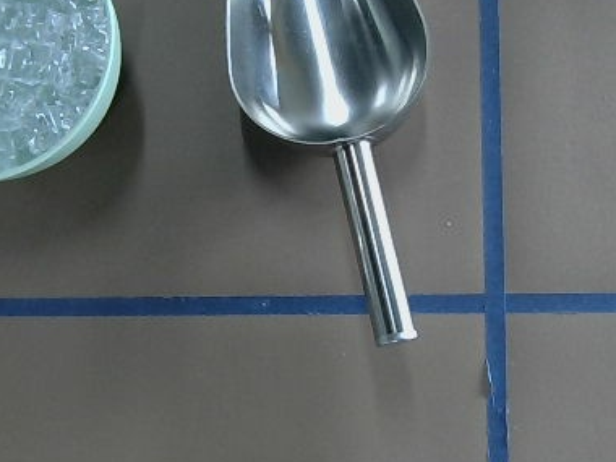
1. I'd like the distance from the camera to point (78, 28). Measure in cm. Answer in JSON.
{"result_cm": 37.7}
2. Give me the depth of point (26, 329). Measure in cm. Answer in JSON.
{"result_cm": 40.3}
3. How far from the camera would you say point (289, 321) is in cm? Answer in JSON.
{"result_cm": 38.9}
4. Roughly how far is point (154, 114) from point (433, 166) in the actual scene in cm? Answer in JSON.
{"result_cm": 15.2}
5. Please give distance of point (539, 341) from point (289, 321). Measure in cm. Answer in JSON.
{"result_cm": 12.7}
